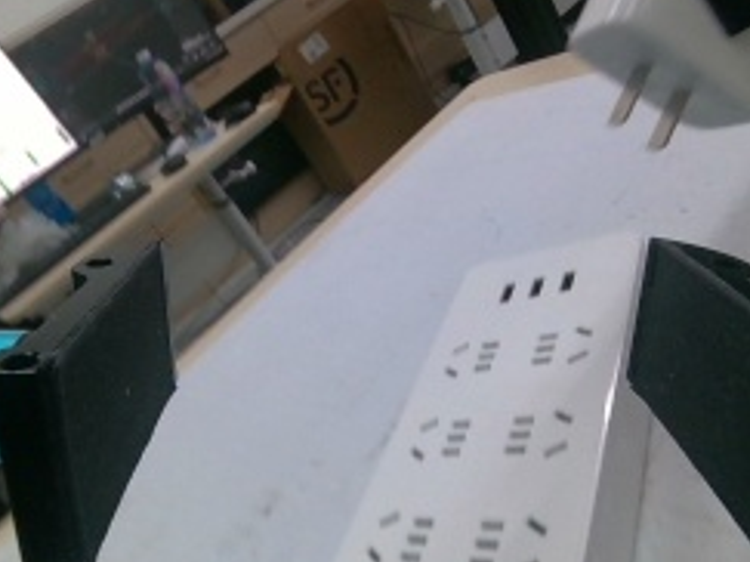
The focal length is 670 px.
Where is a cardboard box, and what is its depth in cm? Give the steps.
Position in the image: (359, 112)
Edge pixels: (295, 132), (405, 58)
Size in the image = √((405 − 295)² + (132 − 58)²) = 133 px
True size ≈ 55.7 cm
Distance from the camera = focal length × true size ÷ size in the image = 670 × 55.7 ÷ 133 = 280.6 cm
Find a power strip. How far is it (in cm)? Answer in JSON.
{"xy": [486, 557], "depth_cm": 19.4}
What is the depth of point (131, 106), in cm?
183.3
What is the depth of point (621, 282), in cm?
26.0
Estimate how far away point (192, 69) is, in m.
1.877
